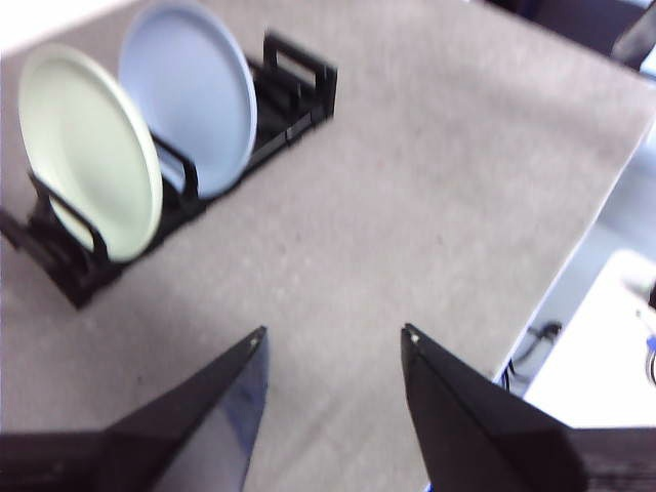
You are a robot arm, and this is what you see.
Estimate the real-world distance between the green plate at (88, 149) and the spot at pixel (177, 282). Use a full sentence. The spot at pixel (177, 282) lies at a distance from the green plate at (88, 149) of about 6.2 in.
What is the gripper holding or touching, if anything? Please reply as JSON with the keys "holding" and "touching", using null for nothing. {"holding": null, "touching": null}
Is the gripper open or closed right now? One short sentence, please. The gripper is open, with a gap between its two fingers.
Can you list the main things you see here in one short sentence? I can see two plates in a black rack on a table, the dark gripper fingers, and a cable off to the right.
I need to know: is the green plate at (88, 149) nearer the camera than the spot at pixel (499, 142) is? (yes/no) Yes.
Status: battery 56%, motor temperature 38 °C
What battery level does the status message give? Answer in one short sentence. The battery level is 56%.
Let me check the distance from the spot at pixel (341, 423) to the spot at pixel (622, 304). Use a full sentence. Going straight from the spot at pixel (341, 423) to the spot at pixel (622, 304) covers 13.4 in.
